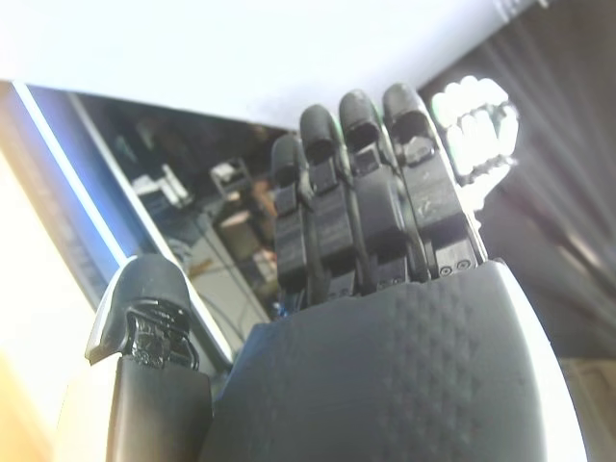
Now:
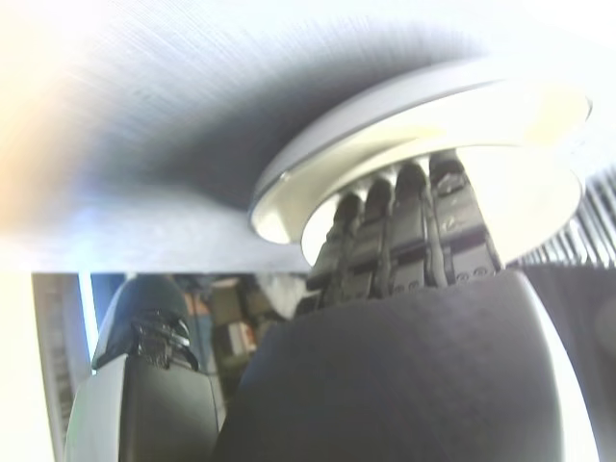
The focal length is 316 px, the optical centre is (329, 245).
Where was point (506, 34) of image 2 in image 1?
out of view
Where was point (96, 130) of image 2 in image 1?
out of view
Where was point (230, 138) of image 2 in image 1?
out of view
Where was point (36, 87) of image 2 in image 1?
out of view
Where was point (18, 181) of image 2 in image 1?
out of view
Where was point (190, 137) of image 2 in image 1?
out of view
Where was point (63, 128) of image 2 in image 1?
out of view
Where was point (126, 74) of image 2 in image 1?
out of view
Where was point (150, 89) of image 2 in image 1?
out of view
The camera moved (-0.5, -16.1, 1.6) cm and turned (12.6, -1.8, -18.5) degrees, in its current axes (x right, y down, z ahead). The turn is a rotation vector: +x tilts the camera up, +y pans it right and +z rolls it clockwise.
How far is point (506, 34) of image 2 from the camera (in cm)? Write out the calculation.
Same point in image 1: out of view, so can't triangulate
Depth ≈ 10.5 cm
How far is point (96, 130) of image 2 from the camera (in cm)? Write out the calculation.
Same point in image 1: out of view, so can't triangulate
Depth ≈ 9.9 cm
